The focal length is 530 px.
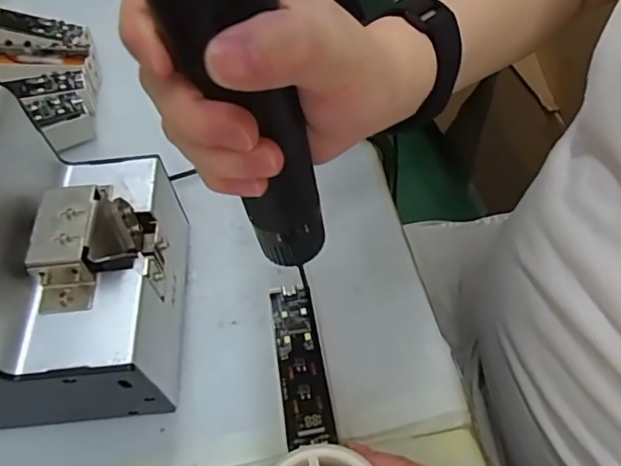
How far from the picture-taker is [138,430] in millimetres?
299

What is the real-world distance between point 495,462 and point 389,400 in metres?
0.178

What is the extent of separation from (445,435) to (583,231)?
128 mm

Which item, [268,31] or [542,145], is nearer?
[268,31]

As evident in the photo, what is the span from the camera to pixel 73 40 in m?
0.440

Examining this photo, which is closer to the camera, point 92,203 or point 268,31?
point 268,31

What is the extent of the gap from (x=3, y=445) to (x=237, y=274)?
15.4cm

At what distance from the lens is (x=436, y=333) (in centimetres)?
32.1

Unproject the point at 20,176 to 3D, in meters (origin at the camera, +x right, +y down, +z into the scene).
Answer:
(-0.174, -0.034, 0.320)

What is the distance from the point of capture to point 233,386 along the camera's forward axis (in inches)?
12.20

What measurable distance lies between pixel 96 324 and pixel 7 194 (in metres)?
0.080

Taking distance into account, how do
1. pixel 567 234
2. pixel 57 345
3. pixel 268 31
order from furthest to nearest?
pixel 567 234 → pixel 57 345 → pixel 268 31

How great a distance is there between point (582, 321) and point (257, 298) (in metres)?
0.180

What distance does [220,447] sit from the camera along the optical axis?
0.292 meters

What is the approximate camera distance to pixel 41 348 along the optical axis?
249 mm

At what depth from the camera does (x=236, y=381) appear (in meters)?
0.311

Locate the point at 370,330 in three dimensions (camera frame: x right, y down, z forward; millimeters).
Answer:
(35, 57, 323)

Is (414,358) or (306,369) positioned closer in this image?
(306,369)

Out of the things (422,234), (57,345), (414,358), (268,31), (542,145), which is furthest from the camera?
(542,145)

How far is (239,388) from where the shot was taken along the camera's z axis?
30.9 cm

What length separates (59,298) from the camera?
25.8 centimetres

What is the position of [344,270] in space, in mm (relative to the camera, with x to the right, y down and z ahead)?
(21, 23, 337)

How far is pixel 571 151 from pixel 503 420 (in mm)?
232
